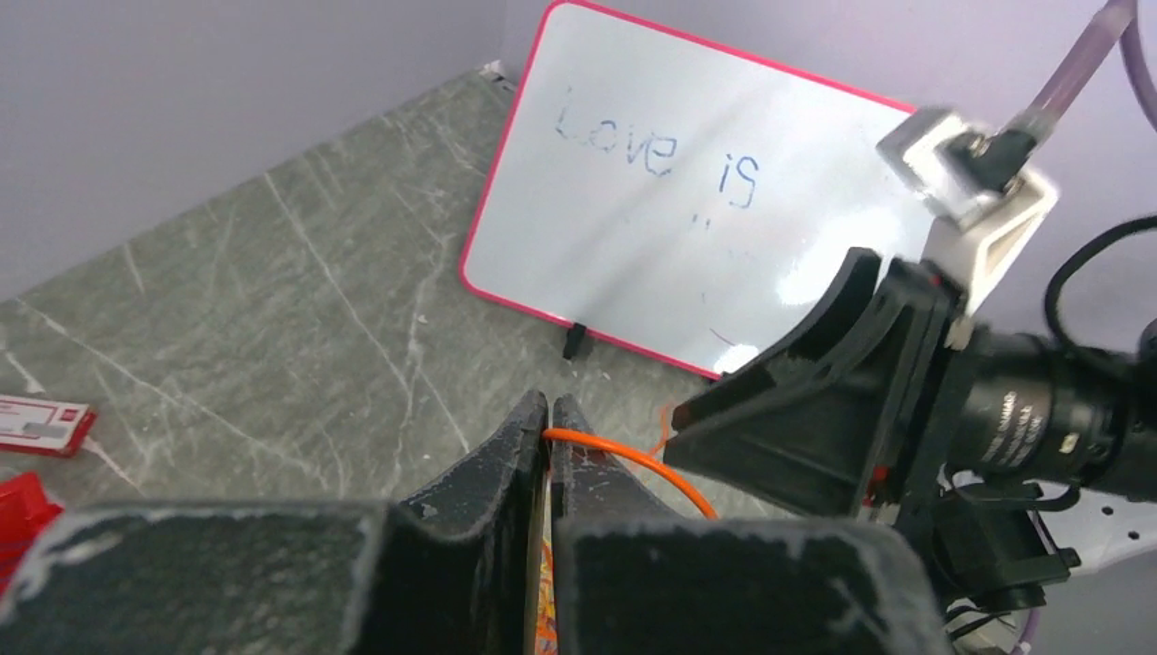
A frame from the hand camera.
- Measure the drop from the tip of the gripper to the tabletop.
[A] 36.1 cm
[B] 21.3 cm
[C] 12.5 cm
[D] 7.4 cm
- [A]
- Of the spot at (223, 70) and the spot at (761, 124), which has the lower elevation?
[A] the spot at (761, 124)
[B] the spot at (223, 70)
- [B]
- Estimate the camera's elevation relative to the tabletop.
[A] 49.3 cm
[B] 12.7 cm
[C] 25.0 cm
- [A]
